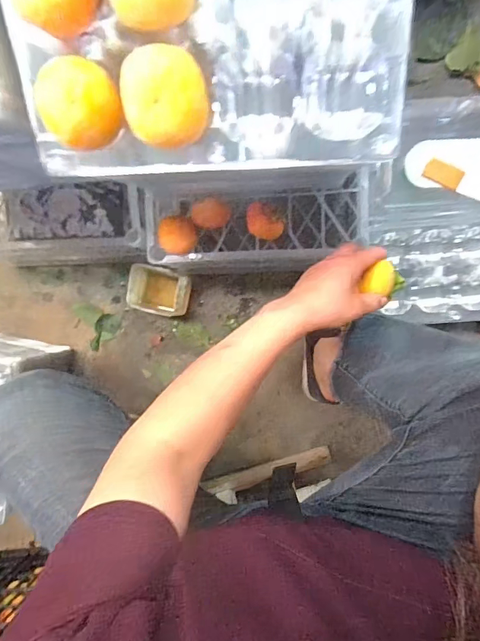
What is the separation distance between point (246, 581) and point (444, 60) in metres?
0.816

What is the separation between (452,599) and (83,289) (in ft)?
2.582

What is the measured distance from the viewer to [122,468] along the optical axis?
33.9 cm

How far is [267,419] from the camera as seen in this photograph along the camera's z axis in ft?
2.578

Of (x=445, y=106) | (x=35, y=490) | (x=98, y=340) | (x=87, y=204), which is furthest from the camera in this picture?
(x=98, y=340)

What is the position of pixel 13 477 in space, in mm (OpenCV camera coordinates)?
(-233, 166, 427)

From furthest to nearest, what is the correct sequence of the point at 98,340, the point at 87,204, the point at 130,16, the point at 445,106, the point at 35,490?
the point at 98,340 → the point at 87,204 → the point at 445,106 → the point at 35,490 → the point at 130,16

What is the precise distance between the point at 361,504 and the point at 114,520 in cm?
28.5

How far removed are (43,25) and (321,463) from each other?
680 mm

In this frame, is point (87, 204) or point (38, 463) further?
point (87, 204)

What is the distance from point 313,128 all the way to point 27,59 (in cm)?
20.0

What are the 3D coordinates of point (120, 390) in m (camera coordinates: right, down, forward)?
(-0.237, 0.146, 0.837)

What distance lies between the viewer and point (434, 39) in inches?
28.53

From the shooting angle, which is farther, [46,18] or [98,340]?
[98,340]

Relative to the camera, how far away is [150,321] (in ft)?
2.659

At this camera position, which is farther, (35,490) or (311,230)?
(311,230)

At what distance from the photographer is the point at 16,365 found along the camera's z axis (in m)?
0.645

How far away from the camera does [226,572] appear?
0.811ft

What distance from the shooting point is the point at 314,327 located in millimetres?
415

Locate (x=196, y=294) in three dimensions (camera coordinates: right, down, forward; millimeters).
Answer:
(-77, -40, 790)

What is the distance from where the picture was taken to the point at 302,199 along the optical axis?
628 mm

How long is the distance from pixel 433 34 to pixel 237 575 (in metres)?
0.836

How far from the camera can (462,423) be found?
36.0 cm
